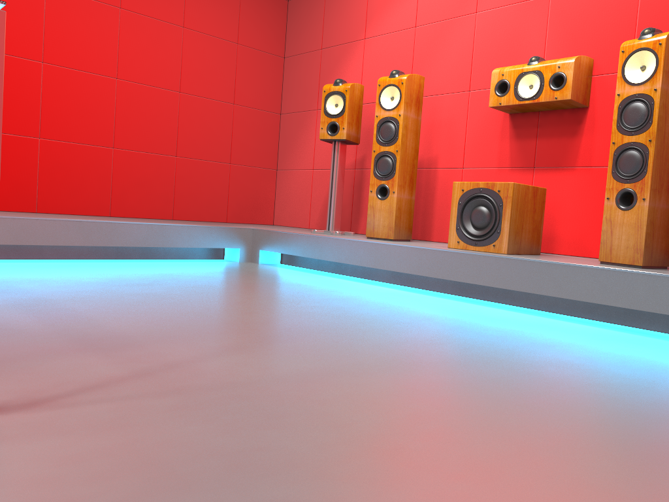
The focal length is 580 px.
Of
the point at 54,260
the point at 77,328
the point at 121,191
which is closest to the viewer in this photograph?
the point at 77,328

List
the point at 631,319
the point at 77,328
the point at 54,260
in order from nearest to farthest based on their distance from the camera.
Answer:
the point at 77,328, the point at 631,319, the point at 54,260

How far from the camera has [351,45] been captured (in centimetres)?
457

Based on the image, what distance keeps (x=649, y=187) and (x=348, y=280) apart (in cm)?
166

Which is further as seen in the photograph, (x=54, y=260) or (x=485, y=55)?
(x=485, y=55)

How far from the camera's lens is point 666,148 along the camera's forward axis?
2.51 m

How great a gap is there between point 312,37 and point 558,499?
15.2 ft

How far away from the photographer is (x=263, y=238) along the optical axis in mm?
4067

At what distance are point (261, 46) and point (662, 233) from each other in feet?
11.9

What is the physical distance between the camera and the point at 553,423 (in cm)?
117

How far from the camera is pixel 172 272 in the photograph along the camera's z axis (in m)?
3.24

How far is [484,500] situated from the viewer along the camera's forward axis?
0.82m

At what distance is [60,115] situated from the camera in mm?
3952

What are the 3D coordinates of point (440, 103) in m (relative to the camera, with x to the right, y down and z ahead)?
(0.72, -1.00, 3.94)

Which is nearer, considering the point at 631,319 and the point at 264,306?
the point at 264,306

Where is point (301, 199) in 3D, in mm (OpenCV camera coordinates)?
(-284, -448, 4995)

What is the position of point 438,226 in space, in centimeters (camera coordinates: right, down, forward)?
(71, -17, 394)

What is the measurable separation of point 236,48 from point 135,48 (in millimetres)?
896

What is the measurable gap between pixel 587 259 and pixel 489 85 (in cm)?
133

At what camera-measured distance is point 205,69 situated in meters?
4.67

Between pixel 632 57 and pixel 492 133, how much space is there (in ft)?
3.75

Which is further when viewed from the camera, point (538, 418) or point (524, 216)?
point (524, 216)

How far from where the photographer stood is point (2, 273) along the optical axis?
270 cm
